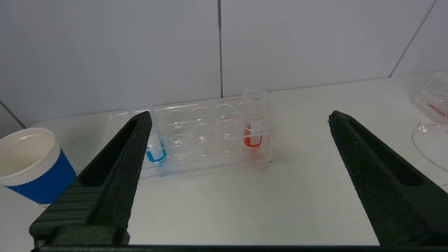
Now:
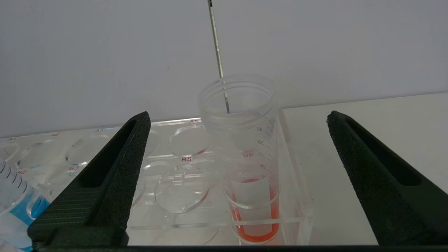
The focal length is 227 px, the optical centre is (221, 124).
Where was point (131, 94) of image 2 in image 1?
[164, 86]
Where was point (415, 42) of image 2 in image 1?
[317, 58]
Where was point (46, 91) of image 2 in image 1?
[106, 85]
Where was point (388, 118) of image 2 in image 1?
[307, 96]
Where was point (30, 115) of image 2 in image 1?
[88, 101]
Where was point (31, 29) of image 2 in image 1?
[109, 49]
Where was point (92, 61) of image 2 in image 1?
[143, 67]
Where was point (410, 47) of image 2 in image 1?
[315, 60]
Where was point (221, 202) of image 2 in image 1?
[230, 141]
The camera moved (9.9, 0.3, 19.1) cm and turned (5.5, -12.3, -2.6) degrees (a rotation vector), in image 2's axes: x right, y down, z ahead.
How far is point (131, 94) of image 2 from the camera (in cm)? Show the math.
Same point in image 1: (164, 86)
Lens distortion: small
Corrected for the turn = (164, 86) rotated by (-5.5, 12.3, 2.6) degrees = (215, 108)
Parallax in x = 215 - 131 = 84 px
Pixels from centre = 215 - 221 = -6 px
Depth = (focal length * move right - pixels from centre * move ahead) / parallax = (227 * 9.9 - (-6) * 19.1) / 84 = (2247.3 - (-114.6)) / 84 = 2361.9 / 84 = 28.1 cm
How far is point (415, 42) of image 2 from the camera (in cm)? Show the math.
Same point in image 1: (317, 58)
Lens distortion: small
Corrected for the turn = (317, 58) rotated by (-5.5, 12.3, 2.6) degrees = (381, 80)
Parallax in y = 80 - 42 = 38 px
Pixels from centre = 80 - 124 = -44 px
Depth = (focal length * move down - pixels from centre * move ahead) / parallax = (227 * 0.3 - (-44) * 19.1) / 38 = (68.1 - (-840.4)) / 38 = 908.5 / 38 = 23.9 cm
